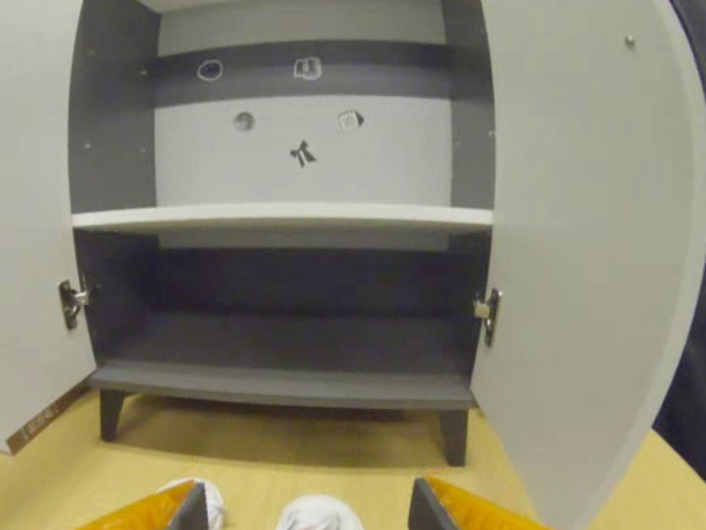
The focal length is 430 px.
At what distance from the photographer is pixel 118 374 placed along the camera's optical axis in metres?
0.404

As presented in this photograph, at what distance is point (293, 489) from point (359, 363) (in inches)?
7.01

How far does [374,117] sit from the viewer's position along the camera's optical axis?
2.065 ft

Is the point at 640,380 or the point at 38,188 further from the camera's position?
the point at 38,188

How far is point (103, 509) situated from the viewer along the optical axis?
30.6 cm

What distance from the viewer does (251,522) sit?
1.078 feet

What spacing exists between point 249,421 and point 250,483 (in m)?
0.130

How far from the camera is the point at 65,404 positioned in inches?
19.09

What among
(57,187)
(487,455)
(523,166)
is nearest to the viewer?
(523,166)

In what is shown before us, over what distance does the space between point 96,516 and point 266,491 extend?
0.189 m

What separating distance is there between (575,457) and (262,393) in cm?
29.5

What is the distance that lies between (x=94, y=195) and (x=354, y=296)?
0.409 meters

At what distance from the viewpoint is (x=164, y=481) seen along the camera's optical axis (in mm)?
370

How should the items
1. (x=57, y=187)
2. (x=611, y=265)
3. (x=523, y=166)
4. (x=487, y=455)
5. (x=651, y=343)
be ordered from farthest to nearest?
(x=487, y=455) → (x=57, y=187) → (x=523, y=166) → (x=611, y=265) → (x=651, y=343)

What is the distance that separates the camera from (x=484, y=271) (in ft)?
1.403

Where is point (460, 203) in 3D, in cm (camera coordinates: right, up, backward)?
(15.8, 10.5, -59.8)

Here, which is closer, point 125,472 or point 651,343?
point 651,343

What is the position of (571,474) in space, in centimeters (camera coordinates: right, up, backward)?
(14.3, -13.8, -20.6)

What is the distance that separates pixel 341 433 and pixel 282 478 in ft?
0.383

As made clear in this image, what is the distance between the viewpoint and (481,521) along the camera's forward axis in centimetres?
10.3

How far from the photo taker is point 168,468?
1.288ft

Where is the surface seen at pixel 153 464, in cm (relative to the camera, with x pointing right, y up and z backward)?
(-22.8, -25.8, -39.5)

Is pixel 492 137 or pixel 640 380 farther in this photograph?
pixel 492 137
